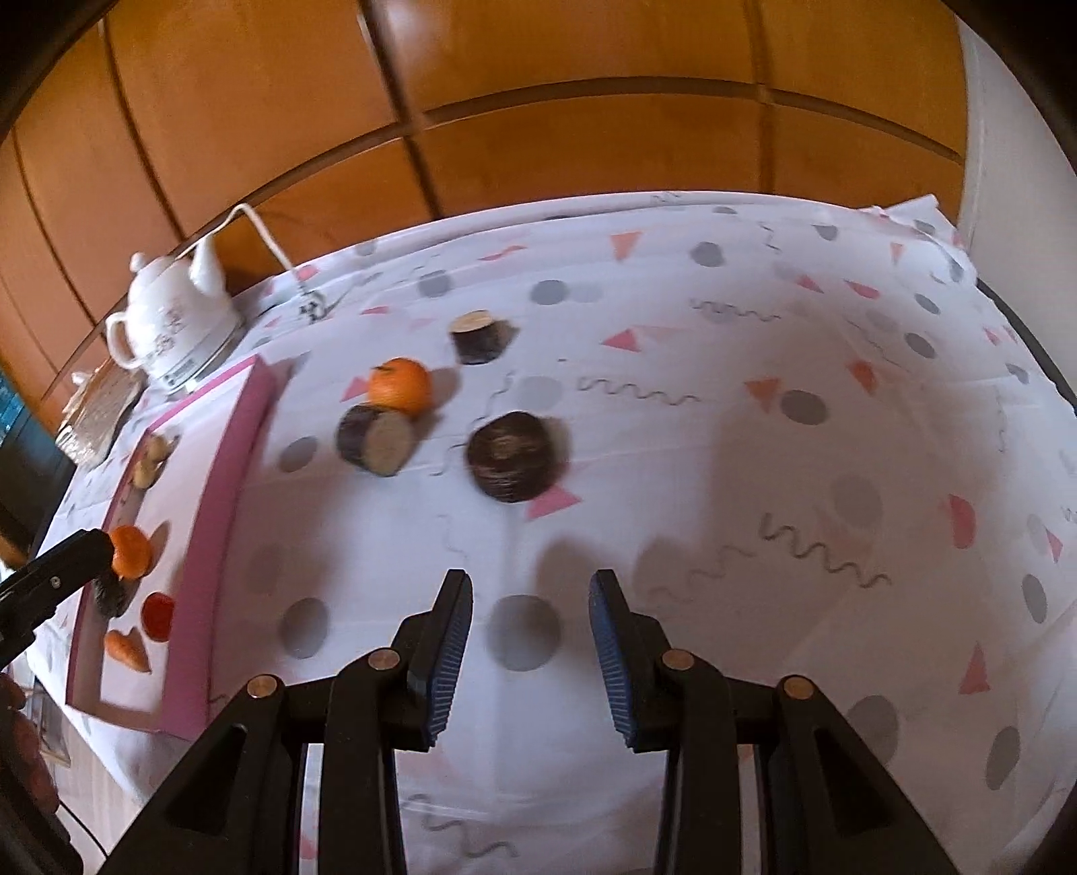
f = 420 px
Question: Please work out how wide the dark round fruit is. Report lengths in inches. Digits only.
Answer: 1.6

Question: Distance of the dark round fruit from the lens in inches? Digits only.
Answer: 7.1

